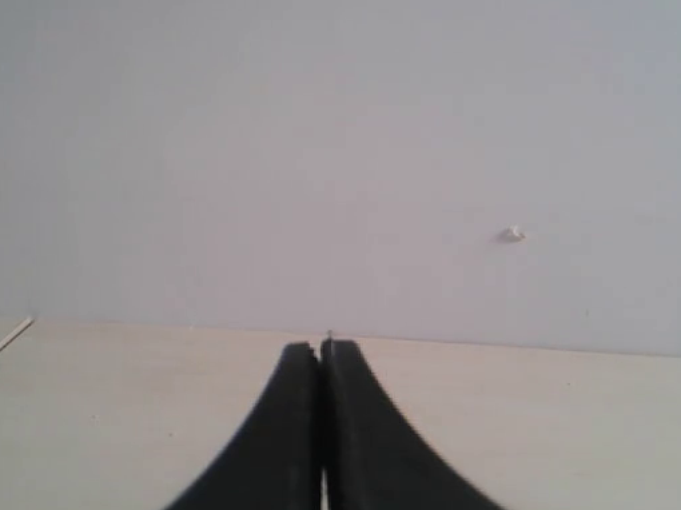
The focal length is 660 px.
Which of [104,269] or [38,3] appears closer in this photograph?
[38,3]

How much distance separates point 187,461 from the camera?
51.8cm

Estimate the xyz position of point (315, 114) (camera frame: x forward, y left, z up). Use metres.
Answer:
(0.634, 0.024, 0.138)

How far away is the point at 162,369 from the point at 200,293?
101 millimetres

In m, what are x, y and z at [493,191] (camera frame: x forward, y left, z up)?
(0.656, -0.151, 0.063)

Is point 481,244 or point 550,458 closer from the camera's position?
point 550,458

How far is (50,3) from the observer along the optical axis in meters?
0.60

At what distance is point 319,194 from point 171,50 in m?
0.20

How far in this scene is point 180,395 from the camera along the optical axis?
0.61 meters

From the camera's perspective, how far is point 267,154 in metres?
0.65

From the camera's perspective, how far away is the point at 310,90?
624mm

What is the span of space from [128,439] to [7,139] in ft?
1.12

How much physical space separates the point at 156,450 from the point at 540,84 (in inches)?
18.19

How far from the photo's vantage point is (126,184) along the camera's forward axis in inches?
26.64

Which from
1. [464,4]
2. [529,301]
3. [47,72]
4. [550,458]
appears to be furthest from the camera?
[529,301]

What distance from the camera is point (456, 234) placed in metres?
0.68

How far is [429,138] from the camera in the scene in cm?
63.8

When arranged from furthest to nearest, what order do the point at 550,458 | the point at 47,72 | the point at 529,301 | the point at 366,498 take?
the point at 529,301 > the point at 47,72 > the point at 550,458 > the point at 366,498

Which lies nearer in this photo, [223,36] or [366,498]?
[366,498]

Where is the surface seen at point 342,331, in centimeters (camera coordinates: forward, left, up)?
(73.2, -0.2, -8.4)

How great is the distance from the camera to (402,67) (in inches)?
24.04

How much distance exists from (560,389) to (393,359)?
0.527 feet
